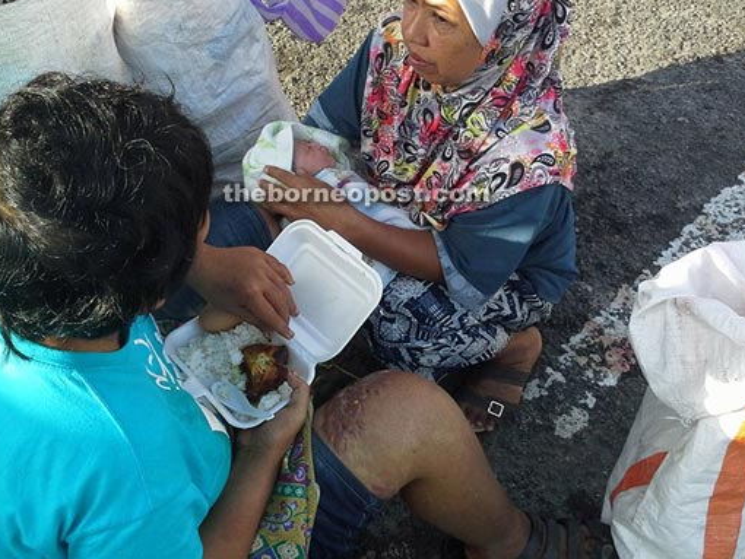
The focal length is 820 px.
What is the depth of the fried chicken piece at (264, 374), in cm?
163.0
